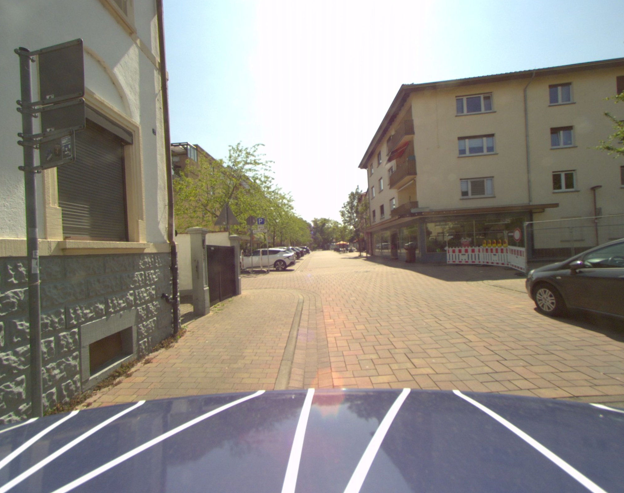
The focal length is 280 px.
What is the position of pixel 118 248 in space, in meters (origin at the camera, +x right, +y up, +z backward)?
(-2.57, -0.03, -3.75)

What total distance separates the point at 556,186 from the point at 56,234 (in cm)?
2451

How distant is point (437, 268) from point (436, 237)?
11545 mm

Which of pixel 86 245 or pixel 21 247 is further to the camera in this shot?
pixel 86 245

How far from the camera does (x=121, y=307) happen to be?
11.5 ft

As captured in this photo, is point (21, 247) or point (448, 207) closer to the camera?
point (21, 247)

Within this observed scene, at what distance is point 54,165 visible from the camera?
1.84m

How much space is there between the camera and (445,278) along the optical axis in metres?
12.0

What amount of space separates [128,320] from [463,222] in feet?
81.7

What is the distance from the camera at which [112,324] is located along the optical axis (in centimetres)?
333

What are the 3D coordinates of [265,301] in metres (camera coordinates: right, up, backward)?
(-1.40, -1.67, -8.53)

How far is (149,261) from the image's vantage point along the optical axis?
4.16m

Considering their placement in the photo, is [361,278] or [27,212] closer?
[27,212]

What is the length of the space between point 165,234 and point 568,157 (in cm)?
2388

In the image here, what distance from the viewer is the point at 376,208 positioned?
32.6m

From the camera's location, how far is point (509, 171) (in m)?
18.6

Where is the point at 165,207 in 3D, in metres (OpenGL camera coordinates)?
(-2.33, 0.63, -4.52)

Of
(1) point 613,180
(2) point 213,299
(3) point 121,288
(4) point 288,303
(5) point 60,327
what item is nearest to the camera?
(5) point 60,327

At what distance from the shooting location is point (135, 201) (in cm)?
398

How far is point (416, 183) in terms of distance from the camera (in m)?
21.7

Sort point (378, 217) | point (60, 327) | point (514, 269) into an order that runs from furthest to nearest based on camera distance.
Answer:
point (378, 217), point (514, 269), point (60, 327)

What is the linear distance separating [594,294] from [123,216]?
7.02 metres

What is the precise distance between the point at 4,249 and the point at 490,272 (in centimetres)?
1539
